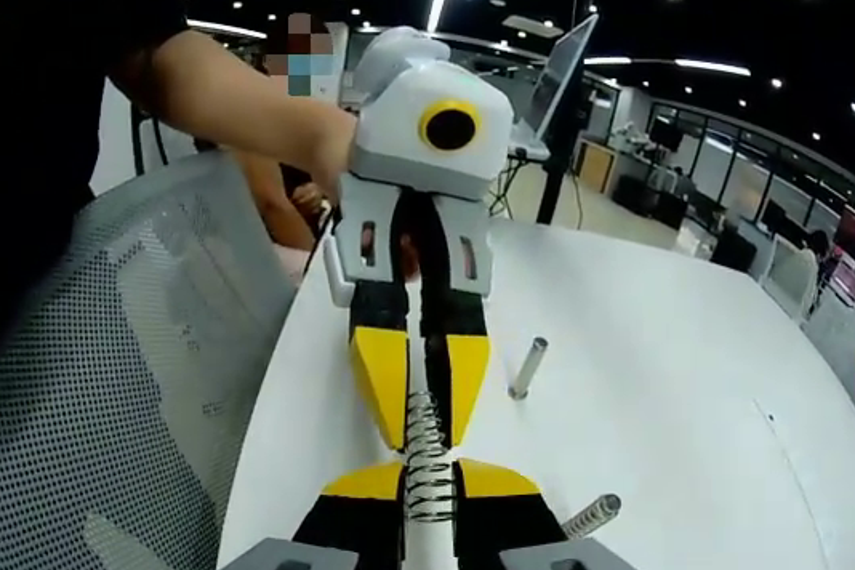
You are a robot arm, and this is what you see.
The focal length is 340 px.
Jaw opening for the spring at pixel (428, 453) (inches)? Answer: Edge to edge, the spring at pixel (428, 453) spans 0.7 in.
